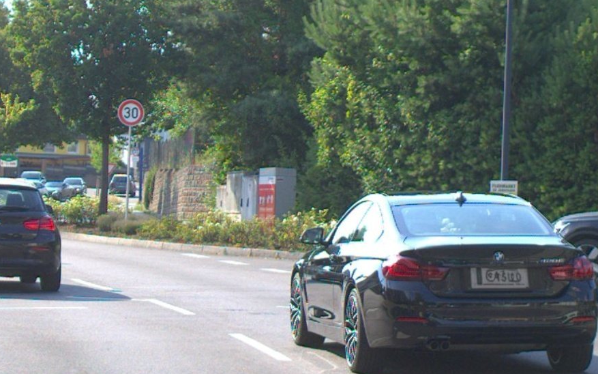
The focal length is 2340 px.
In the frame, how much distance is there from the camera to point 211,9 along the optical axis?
189 ft

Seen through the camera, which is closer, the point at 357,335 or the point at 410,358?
the point at 410,358

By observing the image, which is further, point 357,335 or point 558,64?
point 558,64

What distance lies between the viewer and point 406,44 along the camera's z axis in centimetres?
4628

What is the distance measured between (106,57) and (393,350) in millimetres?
37717

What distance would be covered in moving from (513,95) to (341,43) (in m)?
5.87

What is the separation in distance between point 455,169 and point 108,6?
14.2 meters

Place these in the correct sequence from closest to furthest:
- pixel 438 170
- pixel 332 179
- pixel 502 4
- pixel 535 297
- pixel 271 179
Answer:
1. pixel 535 297
2. pixel 502 4
3. pixel 438 170
4. pixel 332 179
5. pixel 271 179

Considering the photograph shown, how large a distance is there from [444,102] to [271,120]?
36.1 feet

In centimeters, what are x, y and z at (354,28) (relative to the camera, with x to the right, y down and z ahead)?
(111, -318, 4724)

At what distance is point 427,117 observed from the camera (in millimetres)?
45240

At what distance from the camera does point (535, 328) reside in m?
16.8

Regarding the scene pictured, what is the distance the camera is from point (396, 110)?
46315 mm

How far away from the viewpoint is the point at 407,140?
151ft

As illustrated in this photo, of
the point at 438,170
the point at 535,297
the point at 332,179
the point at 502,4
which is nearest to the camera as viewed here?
the point at 535,297

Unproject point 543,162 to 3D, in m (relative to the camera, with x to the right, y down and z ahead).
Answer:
(4.38, -0.44, 42.16)

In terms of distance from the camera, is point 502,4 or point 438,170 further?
point 438,170

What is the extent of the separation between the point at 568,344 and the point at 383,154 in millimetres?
30408

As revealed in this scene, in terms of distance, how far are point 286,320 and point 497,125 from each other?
1986 cm

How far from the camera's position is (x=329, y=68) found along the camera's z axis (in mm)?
54414

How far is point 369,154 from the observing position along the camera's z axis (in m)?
47.3

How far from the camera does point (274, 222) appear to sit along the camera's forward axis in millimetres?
45058

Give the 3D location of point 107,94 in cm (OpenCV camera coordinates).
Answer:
(-454, -217, 5528)
